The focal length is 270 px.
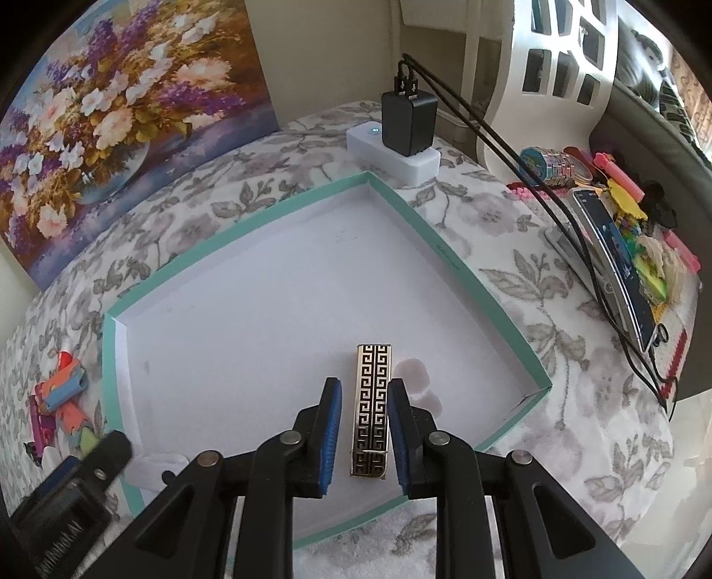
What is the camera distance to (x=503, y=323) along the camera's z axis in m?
0.16

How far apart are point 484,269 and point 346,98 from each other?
45.1cm

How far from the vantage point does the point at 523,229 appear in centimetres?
23.0

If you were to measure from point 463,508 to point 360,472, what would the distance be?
9.8 cm

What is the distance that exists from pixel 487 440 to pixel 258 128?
18.60 inches

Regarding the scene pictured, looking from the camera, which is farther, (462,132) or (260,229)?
(462,132)

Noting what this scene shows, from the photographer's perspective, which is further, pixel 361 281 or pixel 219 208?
pixel 219 208

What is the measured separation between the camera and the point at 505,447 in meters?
0.14

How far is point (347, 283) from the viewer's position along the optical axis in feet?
0.67

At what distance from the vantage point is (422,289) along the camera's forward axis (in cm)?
19.9

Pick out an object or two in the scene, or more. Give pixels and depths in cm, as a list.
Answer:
- patterned bar (372, 410): 14.7 cm
- teal-rimmed box (467, 285): 18.1 cm

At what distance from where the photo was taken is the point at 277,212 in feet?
0.71

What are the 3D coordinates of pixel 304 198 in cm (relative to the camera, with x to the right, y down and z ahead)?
(-4.9, -10.0, 22.0)

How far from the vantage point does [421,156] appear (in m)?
0.25

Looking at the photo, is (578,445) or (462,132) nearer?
(578,445)

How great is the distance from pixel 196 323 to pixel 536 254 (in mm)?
307

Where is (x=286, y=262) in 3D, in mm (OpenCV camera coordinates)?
(-61, -43, 217)

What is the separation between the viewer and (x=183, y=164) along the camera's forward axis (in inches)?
12.25
